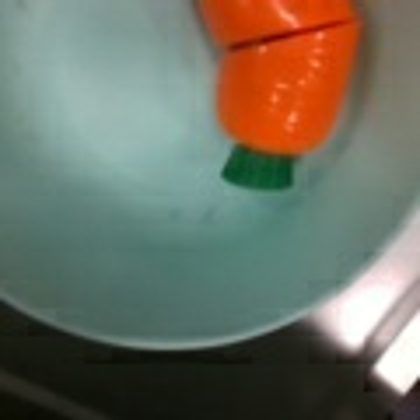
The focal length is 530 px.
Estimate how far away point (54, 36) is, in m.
0.154
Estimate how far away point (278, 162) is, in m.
0.146
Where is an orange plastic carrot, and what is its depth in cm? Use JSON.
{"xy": [285, 75], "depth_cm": 13.1}
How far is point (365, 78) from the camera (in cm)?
14.7
